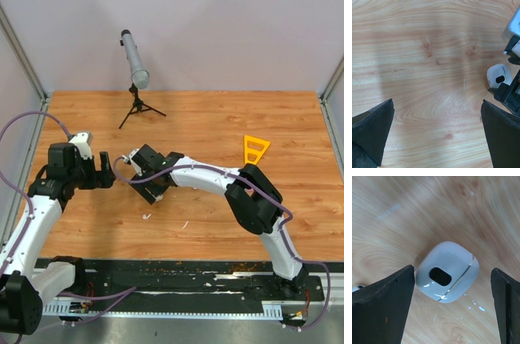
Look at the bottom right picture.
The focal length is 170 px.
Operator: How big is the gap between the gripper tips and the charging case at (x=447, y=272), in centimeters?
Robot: About 1.7 centimeters from the charging case at (x=447, y=272).
